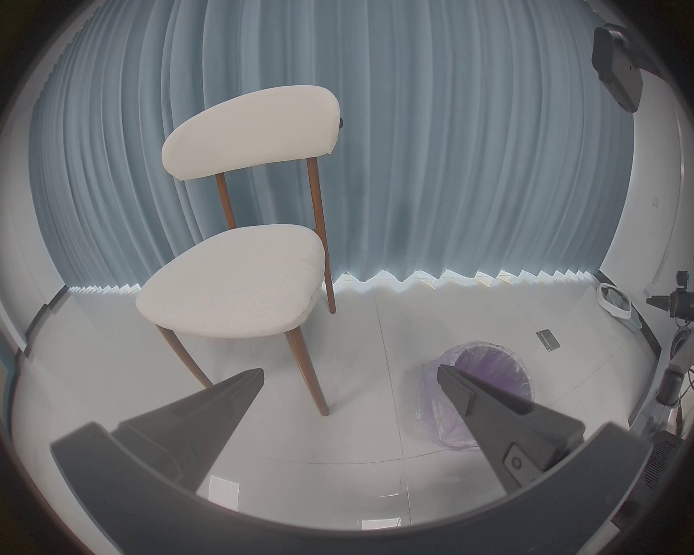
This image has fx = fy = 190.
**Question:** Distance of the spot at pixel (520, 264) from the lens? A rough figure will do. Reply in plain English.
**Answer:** The photo places the spot at pixel (520, 264) at a depth of 91 cm.

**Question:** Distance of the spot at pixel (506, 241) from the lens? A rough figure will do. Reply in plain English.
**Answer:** The photo places the spot at pixel (506, 241) at a depth of 82 cm.

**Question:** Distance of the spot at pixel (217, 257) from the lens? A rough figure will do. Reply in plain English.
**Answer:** The photo places the spot at pixel (217, 257) at a depth of 36 cm.

